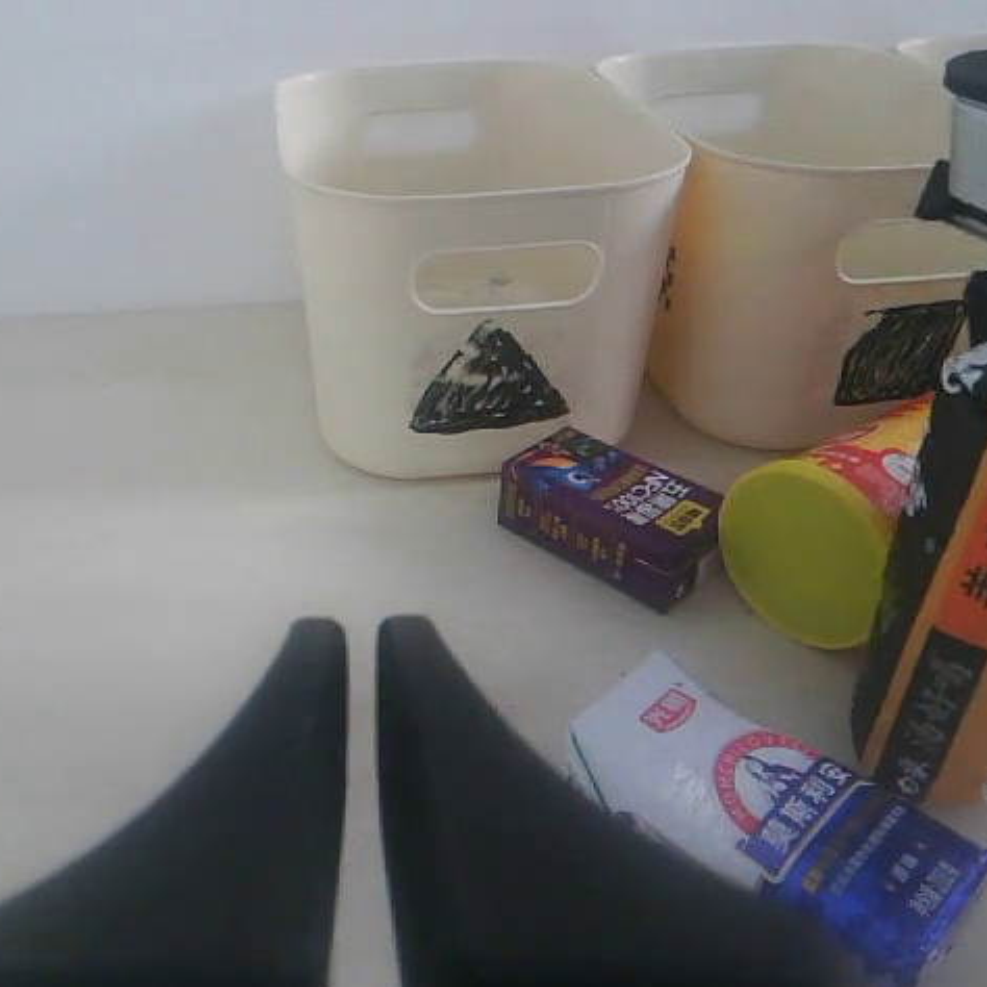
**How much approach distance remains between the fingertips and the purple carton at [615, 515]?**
26.6 cm

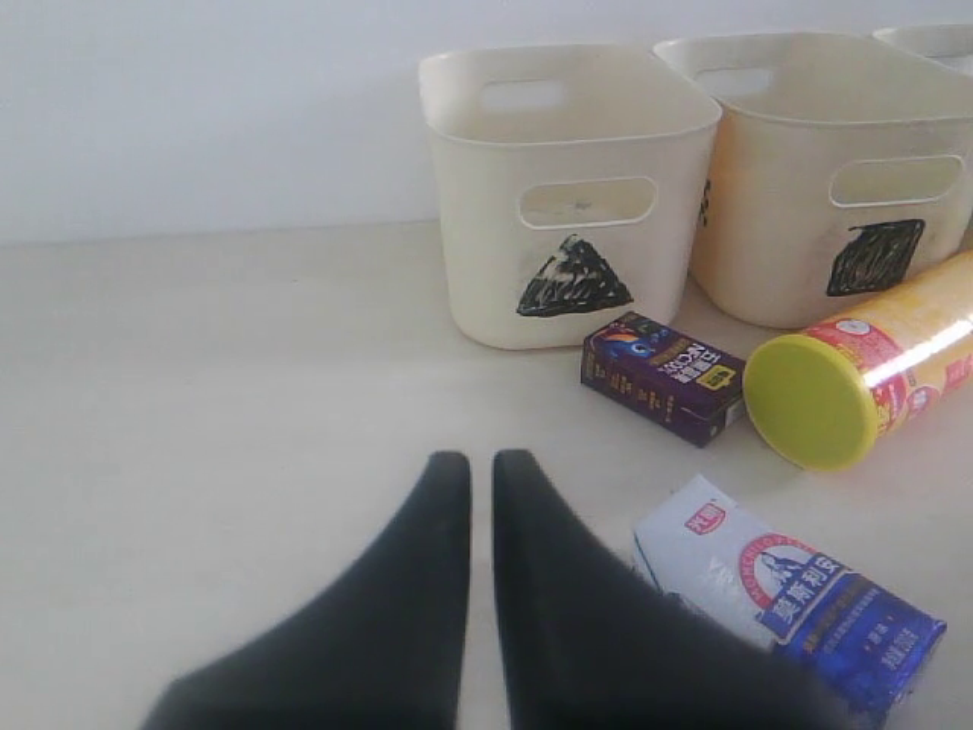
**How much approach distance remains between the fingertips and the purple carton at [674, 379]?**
26.4 cm

